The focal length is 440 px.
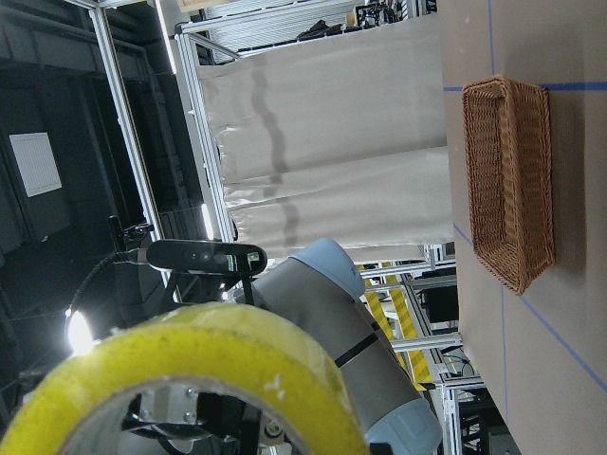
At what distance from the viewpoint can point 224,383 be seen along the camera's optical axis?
0.376ft

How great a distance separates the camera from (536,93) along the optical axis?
62.4 cm

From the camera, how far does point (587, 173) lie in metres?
0.563

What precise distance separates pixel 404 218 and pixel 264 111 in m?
0.753

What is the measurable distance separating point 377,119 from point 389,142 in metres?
0.106

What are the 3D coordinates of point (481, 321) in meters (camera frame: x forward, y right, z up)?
(1.151, 0.467, -0.253)

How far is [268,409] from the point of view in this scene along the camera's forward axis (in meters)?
0.113

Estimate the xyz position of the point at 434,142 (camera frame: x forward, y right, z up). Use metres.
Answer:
(1.783, 0.534, 0.340)

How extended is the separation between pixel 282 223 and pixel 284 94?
0.556 m

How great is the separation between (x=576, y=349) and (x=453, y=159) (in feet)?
2.257

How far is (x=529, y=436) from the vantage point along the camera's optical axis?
0.906 metres

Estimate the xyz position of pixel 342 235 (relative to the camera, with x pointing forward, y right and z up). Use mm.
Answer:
(1951, 174, -43)

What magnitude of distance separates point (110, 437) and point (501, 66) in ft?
2.830

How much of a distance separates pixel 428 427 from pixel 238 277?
0.796ft

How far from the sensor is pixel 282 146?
6.132 ft

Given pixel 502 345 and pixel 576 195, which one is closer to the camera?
pixel 576 195

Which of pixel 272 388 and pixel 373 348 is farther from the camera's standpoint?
pixel 373 348

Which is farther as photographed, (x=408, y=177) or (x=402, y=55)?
(x=408, y=177)

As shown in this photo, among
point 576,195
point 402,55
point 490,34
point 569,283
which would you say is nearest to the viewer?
point 576,195

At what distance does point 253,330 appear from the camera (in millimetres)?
121

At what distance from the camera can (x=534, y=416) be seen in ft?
2.845

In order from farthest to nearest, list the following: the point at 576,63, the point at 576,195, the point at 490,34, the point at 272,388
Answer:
the point at 490,34, the point at 576,195, the point at 576,63, the point at 272,388

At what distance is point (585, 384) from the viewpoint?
643 millimetres
